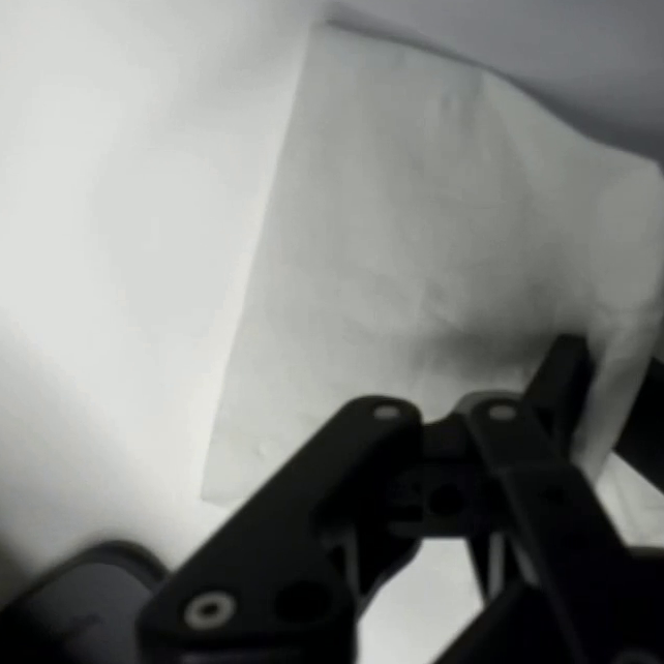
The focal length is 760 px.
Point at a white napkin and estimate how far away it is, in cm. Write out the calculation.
Position in the image: (470, 233)
Edge pixels: (255, 261), (646, 360)
Apparent span = √((646 − 255)² + (360 − 261)²) = 403 px
Real span ≈ 8.4 cm
Distance from the camera = focal length × real span ÷ apparent span = 760 × 8.4 ÷ 403 = 15.8 cm
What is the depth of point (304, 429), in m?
0.173
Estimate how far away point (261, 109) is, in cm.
15.2
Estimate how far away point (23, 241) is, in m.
0.160
